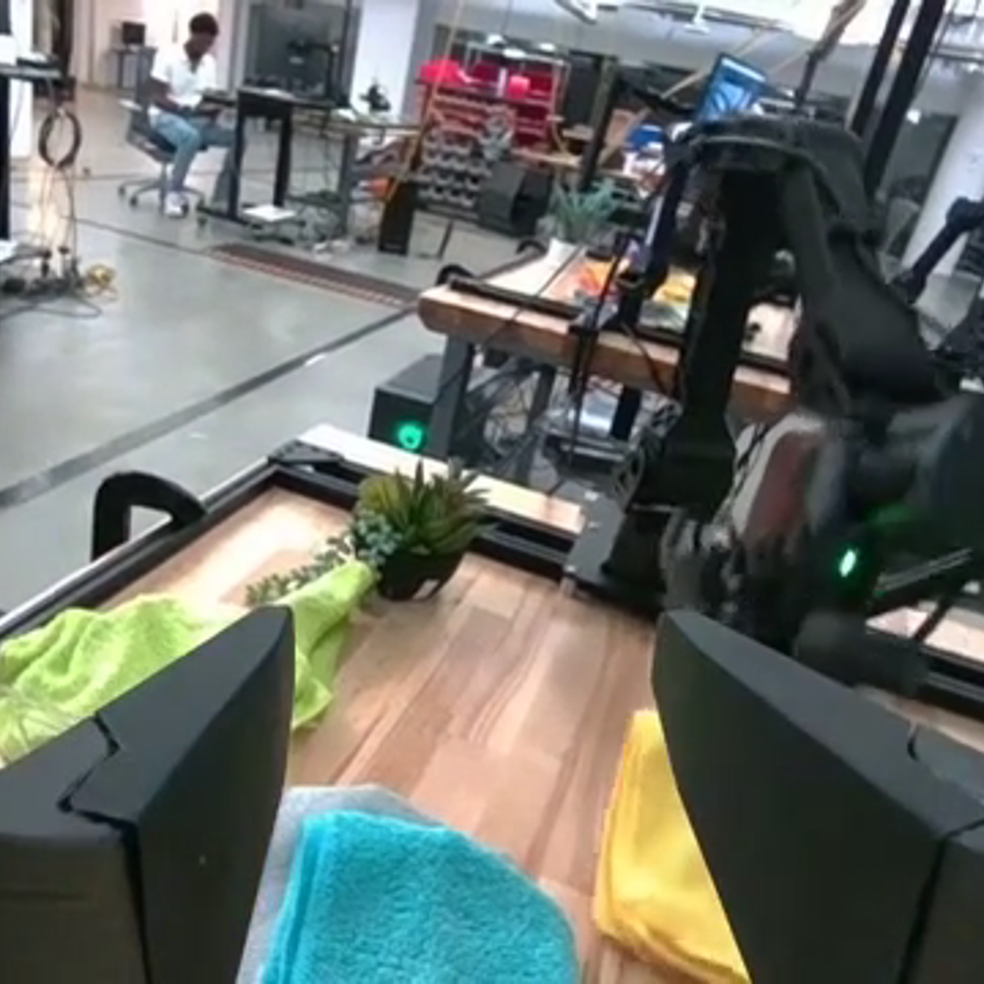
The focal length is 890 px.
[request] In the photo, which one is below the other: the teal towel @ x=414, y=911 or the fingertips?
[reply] The teal towel @ x=414, y=911.
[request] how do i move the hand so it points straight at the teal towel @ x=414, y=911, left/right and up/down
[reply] Left 0.9 centimetres; down 25.5 centimetres.
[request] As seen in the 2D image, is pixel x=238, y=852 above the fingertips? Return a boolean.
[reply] False.
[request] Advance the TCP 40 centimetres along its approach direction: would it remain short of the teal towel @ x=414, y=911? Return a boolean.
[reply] False
